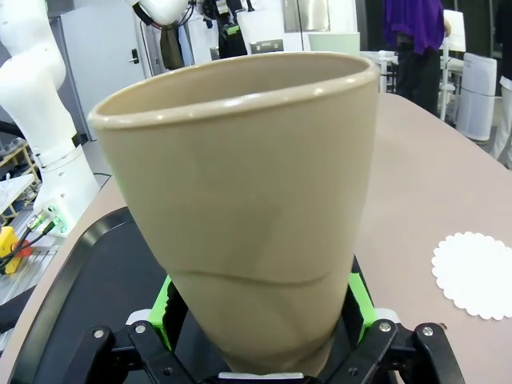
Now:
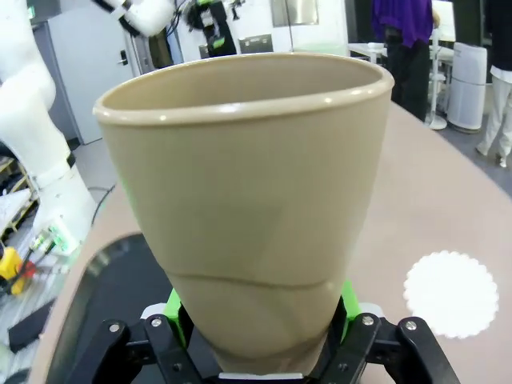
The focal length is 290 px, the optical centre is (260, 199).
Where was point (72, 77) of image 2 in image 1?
[82, 72]
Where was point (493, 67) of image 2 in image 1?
[503, 78]
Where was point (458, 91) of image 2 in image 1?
[467, 102]
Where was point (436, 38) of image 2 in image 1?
[446, 48]
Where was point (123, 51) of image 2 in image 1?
[134, 50]
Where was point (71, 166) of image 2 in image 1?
[76, 145]
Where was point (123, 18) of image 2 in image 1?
[137, 4]
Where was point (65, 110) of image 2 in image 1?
[74, 104]
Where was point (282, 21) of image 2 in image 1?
[293, 26]
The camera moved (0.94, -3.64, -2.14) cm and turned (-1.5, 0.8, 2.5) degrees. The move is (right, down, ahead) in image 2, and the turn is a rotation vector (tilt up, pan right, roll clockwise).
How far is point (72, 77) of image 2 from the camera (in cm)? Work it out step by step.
In image 1: (82, 72)
Lens distortion: too large to triangulate
Estimated depth ~ 307.3 cm
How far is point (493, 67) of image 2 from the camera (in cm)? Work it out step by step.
In image 1: (503, 78)
Lens distortion: too large to triangulate
Estimated depth ~ 148.5 cm
